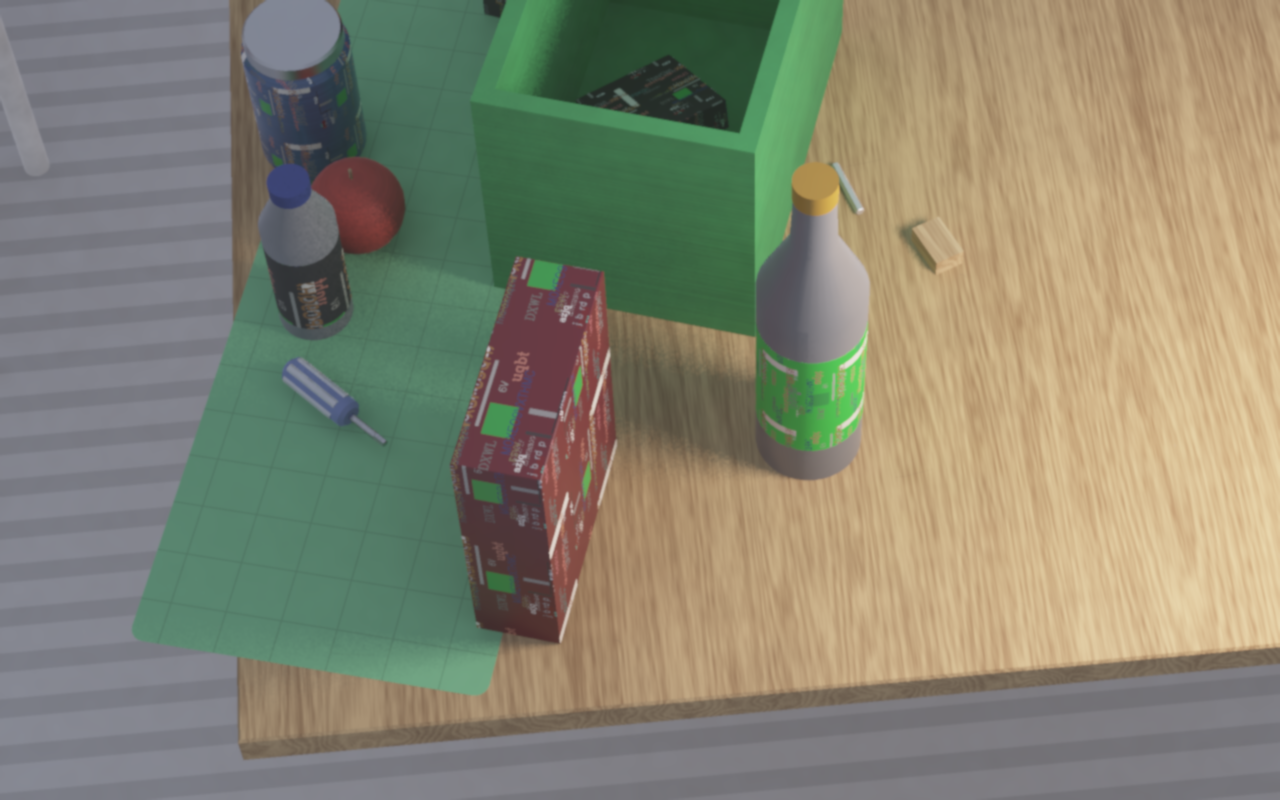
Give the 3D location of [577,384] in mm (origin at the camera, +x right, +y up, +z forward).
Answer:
(-41, 10, 1886)

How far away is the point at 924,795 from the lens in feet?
9.14

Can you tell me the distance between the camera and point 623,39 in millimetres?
2290

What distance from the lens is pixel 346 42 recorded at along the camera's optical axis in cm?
214.9

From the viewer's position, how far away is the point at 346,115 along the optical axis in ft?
7.16

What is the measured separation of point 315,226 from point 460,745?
907 mm

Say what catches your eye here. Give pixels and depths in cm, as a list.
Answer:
- screwdriver (325, 396): 209.2 cm
- block (937, 245): 215.6 cm

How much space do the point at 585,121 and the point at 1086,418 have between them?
1.403 ft

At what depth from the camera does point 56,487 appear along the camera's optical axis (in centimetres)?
300.8

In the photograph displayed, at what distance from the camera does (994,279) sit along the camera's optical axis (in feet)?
7.08

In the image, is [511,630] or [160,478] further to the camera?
[160,478]

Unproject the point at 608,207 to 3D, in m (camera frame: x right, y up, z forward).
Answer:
(-0.022, 0.136, 2.046)

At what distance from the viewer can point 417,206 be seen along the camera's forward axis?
7.254 ft

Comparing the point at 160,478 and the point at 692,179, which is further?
the point at 160,478

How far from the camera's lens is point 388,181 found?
2152 mm

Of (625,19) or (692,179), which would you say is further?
(625,19)

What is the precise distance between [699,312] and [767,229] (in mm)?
86

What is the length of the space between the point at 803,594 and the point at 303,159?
0.52m
